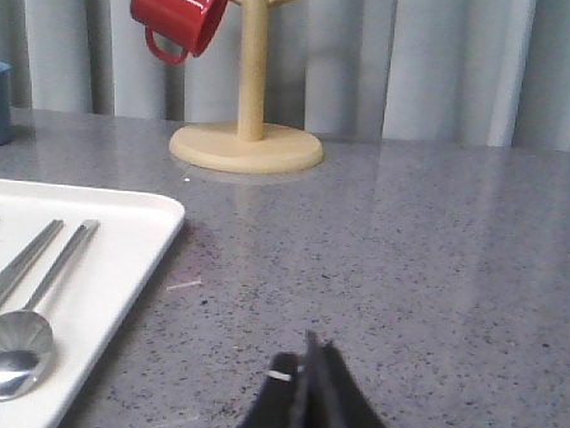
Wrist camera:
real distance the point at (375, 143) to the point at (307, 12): 0.156 m
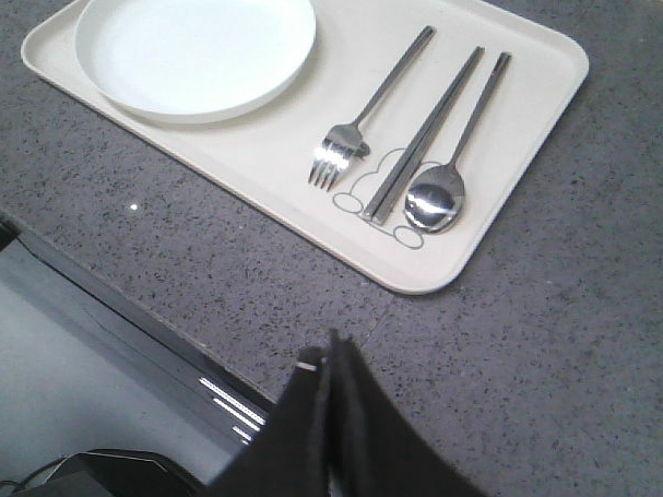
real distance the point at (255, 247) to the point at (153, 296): 0.068 m
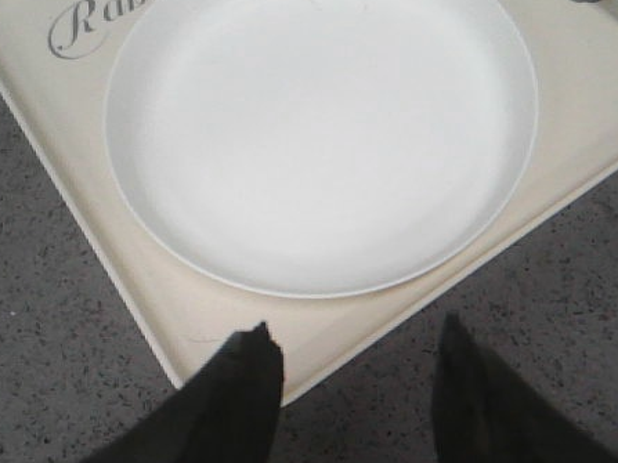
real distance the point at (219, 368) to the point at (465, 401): 0.038 m
